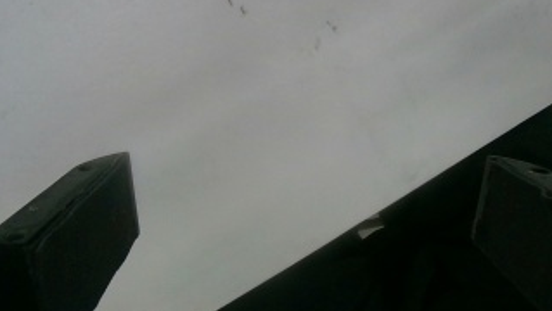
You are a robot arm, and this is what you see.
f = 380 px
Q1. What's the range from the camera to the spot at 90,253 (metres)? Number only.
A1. 0.076

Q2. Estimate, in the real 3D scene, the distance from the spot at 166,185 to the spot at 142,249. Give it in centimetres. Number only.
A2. 4.3

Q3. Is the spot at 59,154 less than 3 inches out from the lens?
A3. No.

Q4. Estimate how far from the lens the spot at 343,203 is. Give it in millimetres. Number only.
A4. 248

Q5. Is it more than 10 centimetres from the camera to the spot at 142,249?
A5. Yes.

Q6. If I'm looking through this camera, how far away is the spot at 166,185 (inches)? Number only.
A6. 8.6

